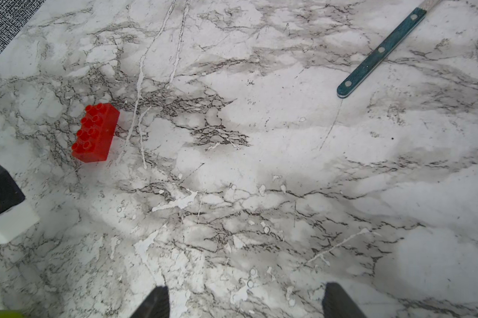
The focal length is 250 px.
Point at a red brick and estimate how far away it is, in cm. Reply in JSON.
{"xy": [95, 132], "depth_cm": 28.8}
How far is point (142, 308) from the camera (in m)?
0.080
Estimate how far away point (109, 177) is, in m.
0.283
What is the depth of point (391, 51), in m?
0.249
